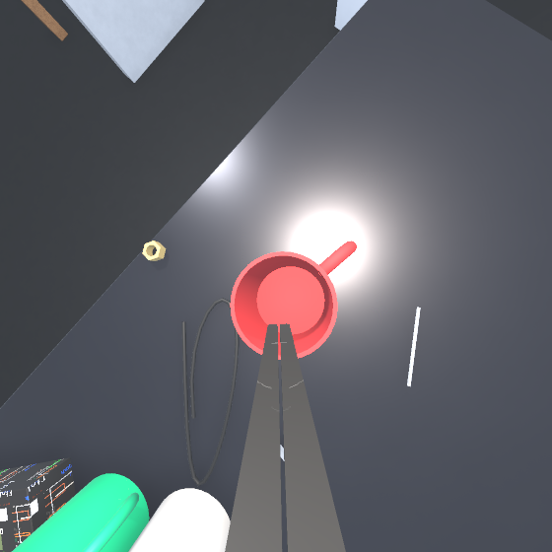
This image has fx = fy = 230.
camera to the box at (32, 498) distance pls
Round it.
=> Looks like 22cm.
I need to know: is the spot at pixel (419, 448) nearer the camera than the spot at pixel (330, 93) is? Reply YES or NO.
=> YES.
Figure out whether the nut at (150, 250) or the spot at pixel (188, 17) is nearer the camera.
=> The nut at (150, 250).
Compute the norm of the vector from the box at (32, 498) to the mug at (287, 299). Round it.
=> About 31cm apart.
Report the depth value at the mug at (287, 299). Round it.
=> It's roughly 23cm from the lens.
